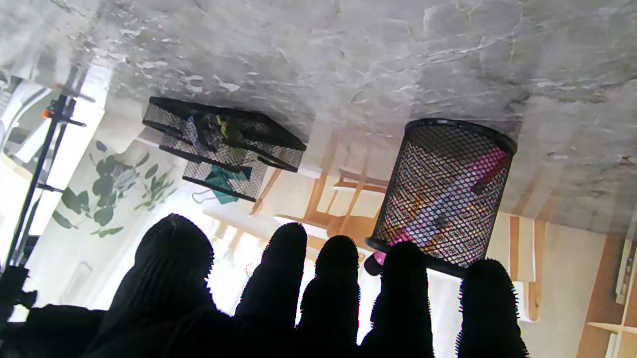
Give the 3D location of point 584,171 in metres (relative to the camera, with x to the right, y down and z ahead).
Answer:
(0.191, -0.005, 0.236)

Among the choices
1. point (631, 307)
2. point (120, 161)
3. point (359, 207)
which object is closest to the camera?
point (631, 307)

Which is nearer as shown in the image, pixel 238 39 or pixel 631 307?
pixel 238 39

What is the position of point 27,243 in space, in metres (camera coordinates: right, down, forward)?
(-0.957, 0.211, 1.084)

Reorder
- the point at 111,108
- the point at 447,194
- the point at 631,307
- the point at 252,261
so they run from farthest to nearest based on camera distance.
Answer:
the point at 111,108, the point at 252,261, the point at 631,307, the point at 447,194

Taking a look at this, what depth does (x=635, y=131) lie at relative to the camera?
0.17 meters

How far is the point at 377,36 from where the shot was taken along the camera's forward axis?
0.16 meters

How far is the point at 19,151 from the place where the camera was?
1182 mm

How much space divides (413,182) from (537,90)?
10.1 cm

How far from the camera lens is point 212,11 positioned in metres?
0.19

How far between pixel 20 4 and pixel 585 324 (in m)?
0.64

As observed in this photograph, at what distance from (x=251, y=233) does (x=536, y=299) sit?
55.2 centimetres

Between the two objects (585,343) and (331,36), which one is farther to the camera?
(585,343)

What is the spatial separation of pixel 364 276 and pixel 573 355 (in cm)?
27.7

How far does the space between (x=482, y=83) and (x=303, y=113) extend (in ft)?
0.59

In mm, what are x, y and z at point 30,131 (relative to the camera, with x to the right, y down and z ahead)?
(-1004, -164, 1175)

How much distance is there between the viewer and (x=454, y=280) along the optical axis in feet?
1.54

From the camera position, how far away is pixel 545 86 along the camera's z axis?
15.4 centimetres

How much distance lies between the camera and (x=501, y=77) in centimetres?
15.9

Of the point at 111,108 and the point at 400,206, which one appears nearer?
the point at 400,206

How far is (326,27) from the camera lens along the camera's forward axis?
166mm

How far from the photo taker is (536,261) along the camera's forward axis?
1.419 feet

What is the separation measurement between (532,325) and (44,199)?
1.36 metres
